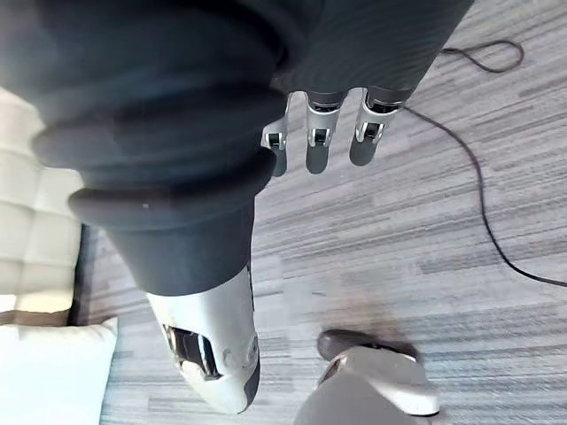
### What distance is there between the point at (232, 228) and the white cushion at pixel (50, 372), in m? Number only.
1.039

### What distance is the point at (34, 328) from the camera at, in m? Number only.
0.821

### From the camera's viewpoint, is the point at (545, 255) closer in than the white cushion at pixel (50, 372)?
yep

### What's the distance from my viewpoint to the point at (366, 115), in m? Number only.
0.140

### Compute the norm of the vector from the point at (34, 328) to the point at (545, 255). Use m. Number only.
1.311

